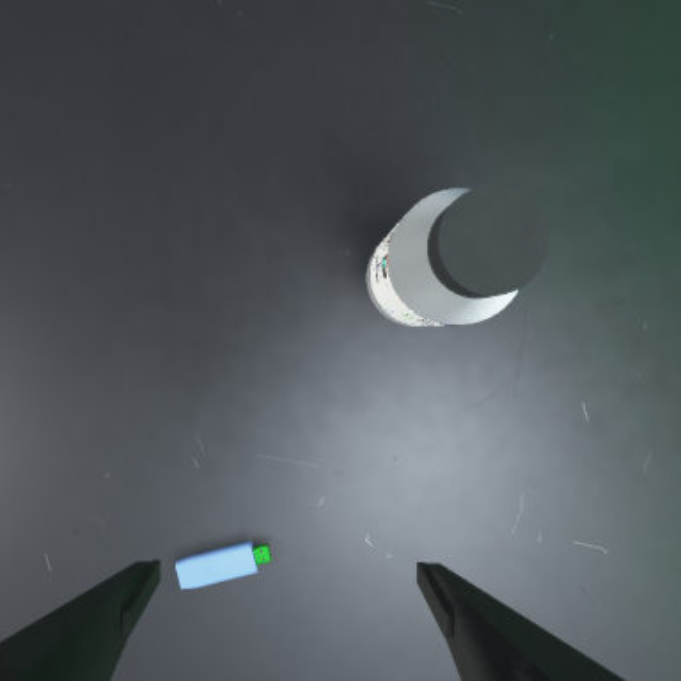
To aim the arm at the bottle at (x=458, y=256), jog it 4.5 centimetres right and 8.1 centimetres up.
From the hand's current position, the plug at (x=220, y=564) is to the left.
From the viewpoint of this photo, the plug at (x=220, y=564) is 24.3 centimetres away.
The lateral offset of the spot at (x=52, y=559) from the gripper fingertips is 11.0 centimetres left.
